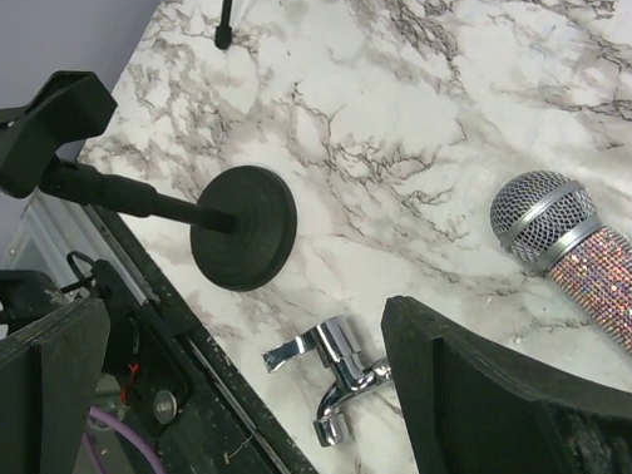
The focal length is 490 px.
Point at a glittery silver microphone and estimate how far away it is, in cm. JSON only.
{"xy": [543, 216], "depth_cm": 25.0}
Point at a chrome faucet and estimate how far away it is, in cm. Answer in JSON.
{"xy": [337, 347], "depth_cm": 33.7}
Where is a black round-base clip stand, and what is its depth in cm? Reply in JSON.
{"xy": [242, 220], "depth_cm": 41.4}
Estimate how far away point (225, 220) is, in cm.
40.8
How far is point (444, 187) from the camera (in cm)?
33.3
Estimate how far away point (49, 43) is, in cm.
56.2
